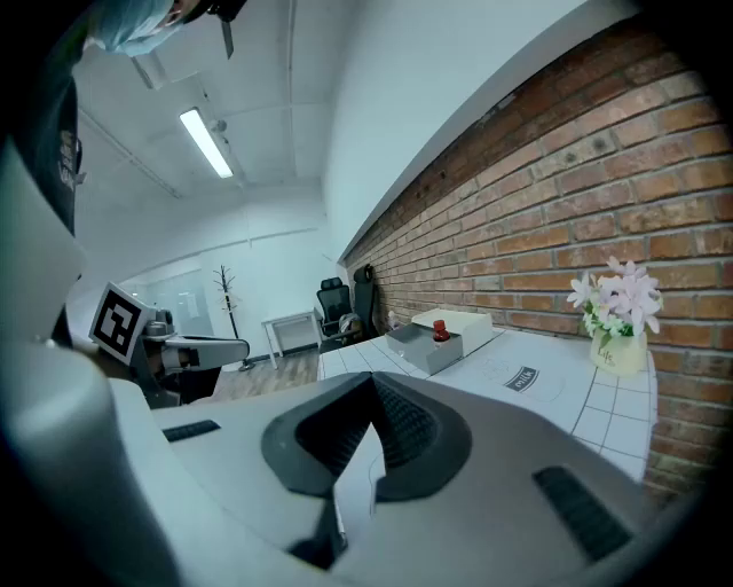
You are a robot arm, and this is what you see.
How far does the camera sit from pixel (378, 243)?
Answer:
142.1 cm
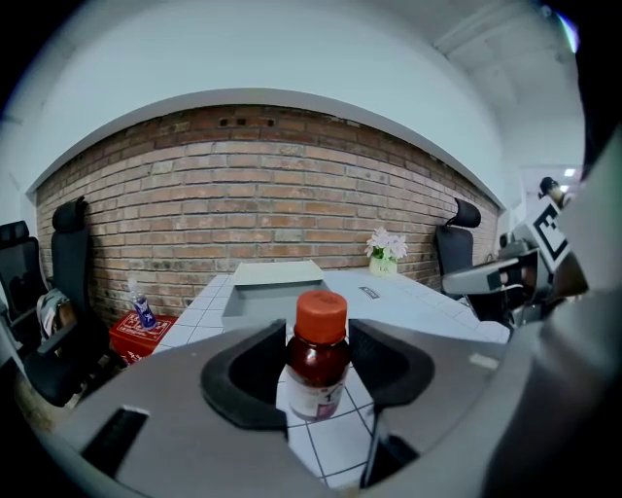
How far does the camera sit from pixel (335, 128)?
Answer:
54.2 cm
